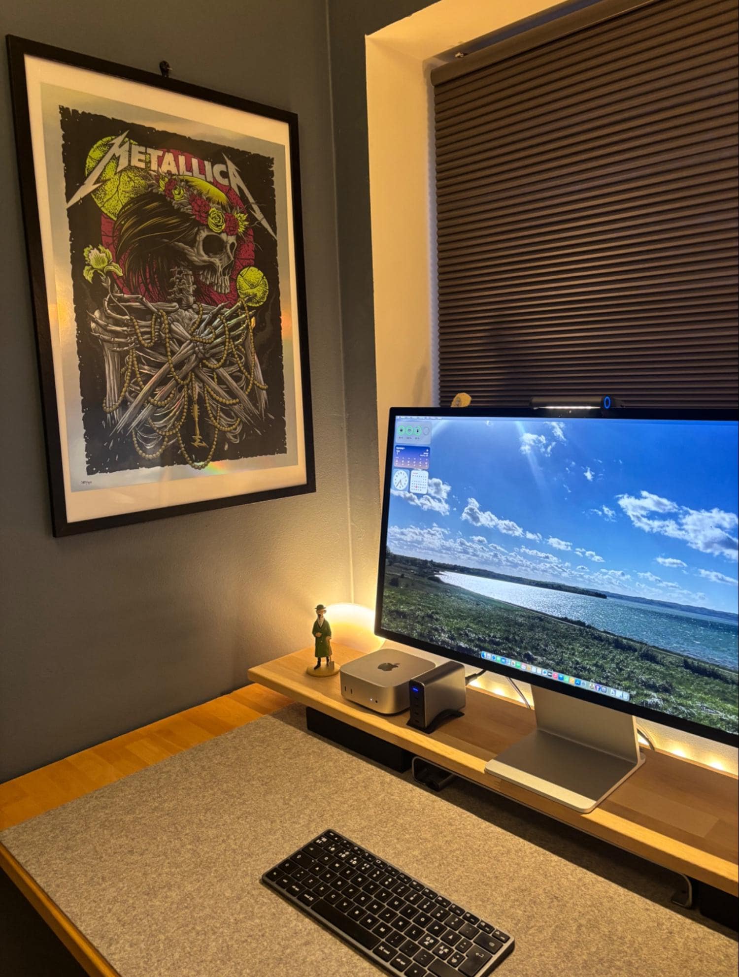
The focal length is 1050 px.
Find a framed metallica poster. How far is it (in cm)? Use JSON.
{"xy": [160, 291], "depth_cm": 191.6}
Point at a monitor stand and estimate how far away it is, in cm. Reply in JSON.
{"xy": [571, 750], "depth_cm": 161.5}
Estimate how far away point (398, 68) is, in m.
2.135
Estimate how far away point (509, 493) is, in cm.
163.1
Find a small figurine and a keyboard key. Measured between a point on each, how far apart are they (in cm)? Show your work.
Small figurine: pixel (322, 644), depth ≈ 195.9 cm
Keyboard key: pixel (346, 925), depth ≈ 140.6 cm
Gap in the image plane ≈ 30.1 cm
Depth gap = 195.9 - 140.6 = 55.3 cm
Distance = √(gap in the image plane² + depth gap²) = √(30.1² + 55.3²) = 63.0 cm
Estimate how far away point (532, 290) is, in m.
2.020
